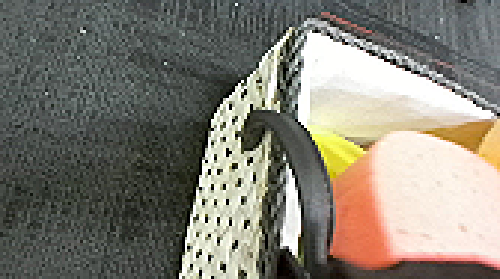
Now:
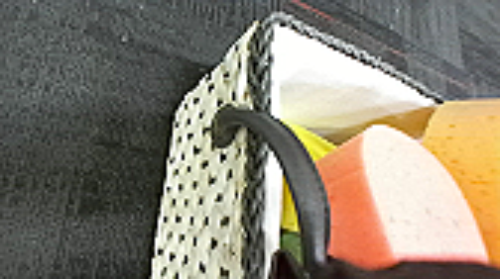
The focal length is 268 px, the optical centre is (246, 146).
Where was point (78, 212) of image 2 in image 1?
[120, 238]
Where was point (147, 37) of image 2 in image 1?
[186, 60]
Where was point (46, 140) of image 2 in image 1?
[90, 167]
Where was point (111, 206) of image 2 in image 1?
[150, 232]
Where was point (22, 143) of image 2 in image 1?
[69, 170]
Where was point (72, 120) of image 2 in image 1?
[116, 146]
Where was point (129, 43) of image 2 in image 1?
[170, 67]
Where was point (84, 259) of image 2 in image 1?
out of view
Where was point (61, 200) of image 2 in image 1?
[103, 226]
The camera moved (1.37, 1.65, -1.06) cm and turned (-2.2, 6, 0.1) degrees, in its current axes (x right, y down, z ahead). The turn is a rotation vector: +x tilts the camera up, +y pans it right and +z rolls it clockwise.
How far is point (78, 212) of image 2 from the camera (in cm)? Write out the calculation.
In image 1: (120, 238)
Lens distortion: small
Without the rotation = (120, 238) rotated by (2.2, -6, -0.1) degrees = (86, 232)
Disparity in y = 232 - 212 = 20 px
Pixels from centre = 232 - 146 = 86 px
Depth = (focal length * move down - pixels from centre * move ahead) / disparity = (268 * 1.65 - 86 * (-1.06)) / 20 = (442.2 - (-91.16)) / 20 = 533.36 / 20 = 26.7 cm
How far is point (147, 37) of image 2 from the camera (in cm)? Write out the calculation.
In image 1: (186, 60)
Lens distortion: small
Without the rotation = (186, 60) rotated by (2.2, -6, -0.1) degrees = (154, 46)
Disparity in y = 46 - 37 = 9 px, too small to triangulate
Depth: about 32.2 cm
